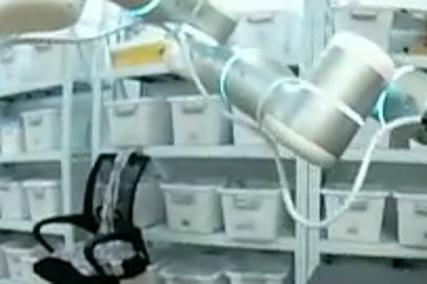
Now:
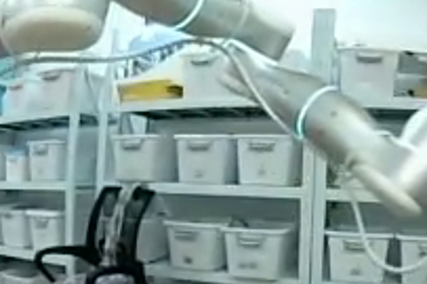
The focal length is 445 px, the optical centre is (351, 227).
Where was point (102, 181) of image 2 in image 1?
[97, 148]
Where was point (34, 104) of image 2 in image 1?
[27, 74]
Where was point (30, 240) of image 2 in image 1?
[28, 212]
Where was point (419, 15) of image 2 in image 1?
out of view
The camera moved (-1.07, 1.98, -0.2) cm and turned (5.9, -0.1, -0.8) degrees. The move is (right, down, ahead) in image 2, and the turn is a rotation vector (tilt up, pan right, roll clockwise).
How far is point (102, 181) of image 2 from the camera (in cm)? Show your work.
Match in image 1: (97, 148)
Lens distortion: too large to triangulate
Depth ~ 211.5 cm
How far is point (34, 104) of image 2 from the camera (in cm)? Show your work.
Match in image 1: (27, 74)
Lens distortion: too large to triangulate
Depth ~ 214.8 cm
